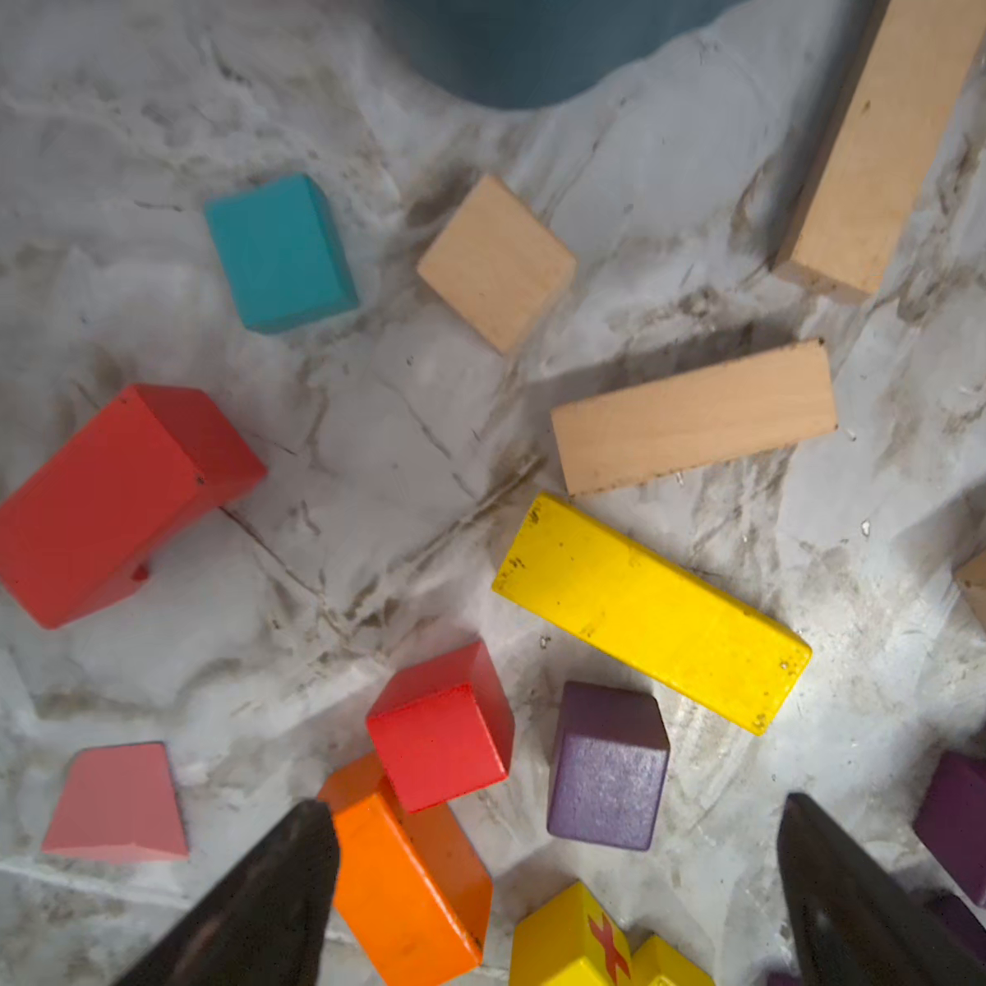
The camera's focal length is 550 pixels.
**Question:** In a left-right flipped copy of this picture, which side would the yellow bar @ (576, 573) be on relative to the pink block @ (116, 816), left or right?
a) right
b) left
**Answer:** b

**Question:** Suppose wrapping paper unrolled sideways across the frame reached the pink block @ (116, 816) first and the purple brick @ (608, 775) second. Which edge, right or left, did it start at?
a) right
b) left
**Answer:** b

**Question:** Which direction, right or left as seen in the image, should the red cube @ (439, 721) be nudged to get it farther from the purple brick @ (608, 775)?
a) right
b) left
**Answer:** b

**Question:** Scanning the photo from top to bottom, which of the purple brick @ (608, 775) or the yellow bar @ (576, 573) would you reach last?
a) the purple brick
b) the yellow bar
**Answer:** a

